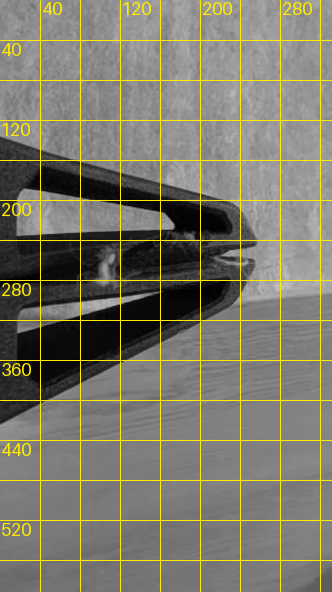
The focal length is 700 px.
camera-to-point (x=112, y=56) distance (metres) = 0.789
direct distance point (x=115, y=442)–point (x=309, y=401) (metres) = 0.326
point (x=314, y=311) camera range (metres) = 1.028
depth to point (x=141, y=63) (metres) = 0.811
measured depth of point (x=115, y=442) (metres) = 0.869
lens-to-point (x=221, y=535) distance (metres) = 0.981
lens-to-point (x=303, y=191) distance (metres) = 0.982
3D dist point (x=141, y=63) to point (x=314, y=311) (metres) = 0.445
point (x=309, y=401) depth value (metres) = 1.047
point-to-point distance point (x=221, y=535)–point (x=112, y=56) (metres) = 0.640
